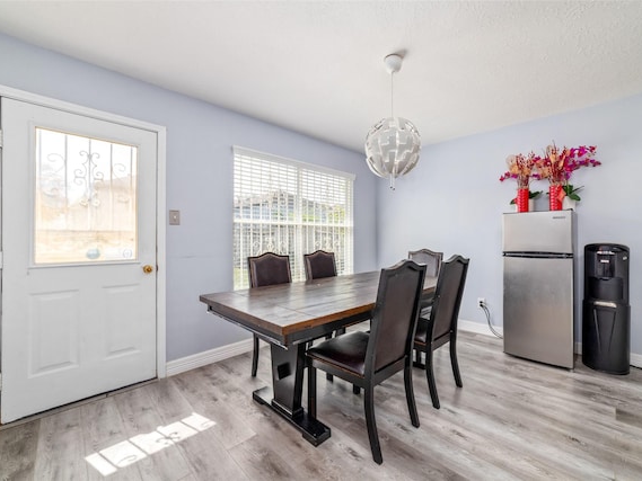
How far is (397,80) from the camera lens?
2441 mm

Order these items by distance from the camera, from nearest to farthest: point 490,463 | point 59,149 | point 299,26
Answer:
point 490,463 < point 299,26 < point 59,149

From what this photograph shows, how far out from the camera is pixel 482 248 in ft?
11.8

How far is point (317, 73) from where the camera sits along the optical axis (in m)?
2.36

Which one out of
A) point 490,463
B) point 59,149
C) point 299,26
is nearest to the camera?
point 490,463

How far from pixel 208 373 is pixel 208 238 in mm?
1238

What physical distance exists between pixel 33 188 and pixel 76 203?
23 cm

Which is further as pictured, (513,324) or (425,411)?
(513,324)

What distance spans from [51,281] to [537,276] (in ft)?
13.2

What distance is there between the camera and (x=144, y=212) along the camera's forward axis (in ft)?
8.30

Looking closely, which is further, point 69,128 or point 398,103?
point 398,103

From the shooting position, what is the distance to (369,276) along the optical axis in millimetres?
3072

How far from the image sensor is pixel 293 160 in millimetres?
3672

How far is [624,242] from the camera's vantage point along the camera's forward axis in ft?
8.77

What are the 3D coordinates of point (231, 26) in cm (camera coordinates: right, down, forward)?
(-55, -133, 185)

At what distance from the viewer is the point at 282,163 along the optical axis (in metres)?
3.57

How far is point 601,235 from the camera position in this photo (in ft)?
9.15

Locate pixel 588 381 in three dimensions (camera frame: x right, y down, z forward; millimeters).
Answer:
(2223, 1172, 2368)

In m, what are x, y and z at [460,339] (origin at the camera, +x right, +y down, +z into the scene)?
(1.66, 1.18, 3.44)

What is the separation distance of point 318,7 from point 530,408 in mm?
2925

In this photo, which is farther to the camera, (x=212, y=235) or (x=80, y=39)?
(x=212, y=235)

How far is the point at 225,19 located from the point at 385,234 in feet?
11.7

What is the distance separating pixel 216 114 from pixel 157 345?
2.21 m
